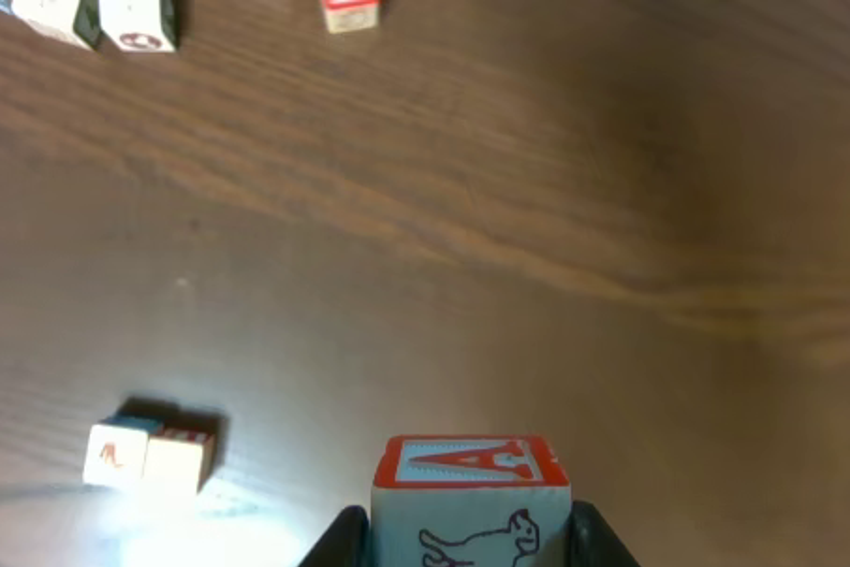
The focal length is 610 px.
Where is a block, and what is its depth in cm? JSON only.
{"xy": [470, 493], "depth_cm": 8.4}
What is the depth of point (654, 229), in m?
0.405
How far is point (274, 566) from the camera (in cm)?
38.0
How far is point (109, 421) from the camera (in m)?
0.347
